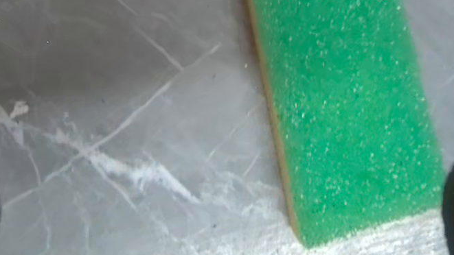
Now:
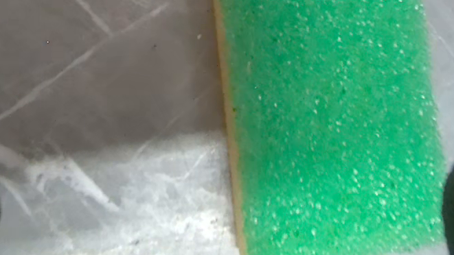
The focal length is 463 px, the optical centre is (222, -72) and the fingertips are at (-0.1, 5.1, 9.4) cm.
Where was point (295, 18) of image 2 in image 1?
[316, 44]
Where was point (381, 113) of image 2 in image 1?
[387, 110]
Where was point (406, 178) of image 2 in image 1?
[410, 157]
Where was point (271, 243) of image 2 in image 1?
[315, 212]
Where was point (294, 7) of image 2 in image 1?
[314, 36]
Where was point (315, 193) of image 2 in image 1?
[343, 173]
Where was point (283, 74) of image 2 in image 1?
[311, 86]
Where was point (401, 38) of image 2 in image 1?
[396, 52]
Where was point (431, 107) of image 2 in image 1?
[424, 102]
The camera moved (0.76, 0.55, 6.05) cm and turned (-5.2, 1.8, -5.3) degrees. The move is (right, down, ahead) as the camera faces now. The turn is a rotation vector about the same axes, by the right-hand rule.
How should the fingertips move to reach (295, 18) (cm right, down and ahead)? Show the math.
In image 1: (316, 44)
Lens distortion: small, but non-square pixels can throw off triangulation
Depth ≈ 14.7 cm
Right of the camera ≈ 2.3 cm
Down from the camera ≈ 2.7 cm
Offset = (right, down, depth) − fingertips = (2.3, 2.7, 14.7) − (-0.1, 5.1, 9.4) = (2.4, -2.4, 5.3) cm
Would closing now pinch that exact spot? no
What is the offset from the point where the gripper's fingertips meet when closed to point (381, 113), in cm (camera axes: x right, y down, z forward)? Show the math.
In image 1: (387, 110)
Lens distortion: small, but non-square pixels can throw off triangulation
Depth ≈ 14.9 cm
Right of the camera ≈ 5.1 cm
Down from the camera ≈ 5.6 cm
Offset = (right, down, depth) − fingertips = (5.1, 5.6, 14.9) − (-0.1, 5.1, 9.4) = (5.2, 0.5, 5.5) cm
Would closing now pinch that exact spot? no
